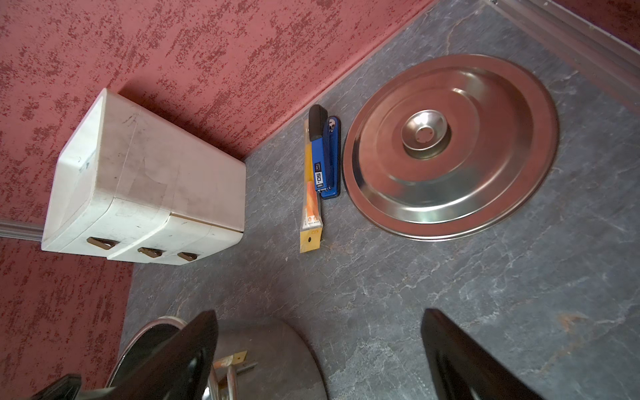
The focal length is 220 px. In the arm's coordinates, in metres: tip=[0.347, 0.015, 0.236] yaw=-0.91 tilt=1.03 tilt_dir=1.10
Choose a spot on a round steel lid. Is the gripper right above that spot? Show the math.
Round steel lid: at (452, 142)
Going straight down, the gripper lands at: (427, 313)
Error right in the image ≈ 0.067 m
Error up in the image ≈ 0.185 m
Image right, in the arm's axes = (cos(yaw), sin(yaw)) = (cos(-0.91), sin(-0.91)) = (0.614, -0.790)
Image up, in the arm's axes = (-sin(yaw), cos(yaw)) = (0.790, 0.614)
Move = error right · image right + error up · image up = 0.067 · (0.614, -0.790) + 0.185 · (0.790, 0.614) = (0.187, 0.061) m
Goal = tip + move = (0.347, 0.015) + (0.187, 0.061) = (0.534, 0.076) m
Distance to move = √(0.187² + 0.061²) = 0.197 m
Lined up (within 0.02 m)? 0.197 ≥ 0.02, so no
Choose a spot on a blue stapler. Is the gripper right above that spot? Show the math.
Blue stapler: at (323, 127)
Going straight down, the gripper lands at: (427, 313)
Error right in the image ≈ -0.105 m
Error up in the image ≈ 0.264 m
Image right, in the arm's axes = (cos(yaw), sin(yaw)) = (cos(-0.91), sin(-0.91)) = (0.614, -0.790)
Image up, in the arm's axes = (-sin(yaw), cos(yaw)) = (0.790, 0.614)
Move = error right · image right + error up · image up = -0.105 · (0.614, -0.790) + 0.264 · (0.790, 0.614) = (0.144, 0.245) m
Goal = tip + move = (0.347, 0.015) + (0.144, 0.245) = (0.491, 0.260) m
Distance to move = √(0.144² + 0.245²) = 0.284 m
Lined up (within 0.02 m)? 0.284 ≥ 0.02, so no
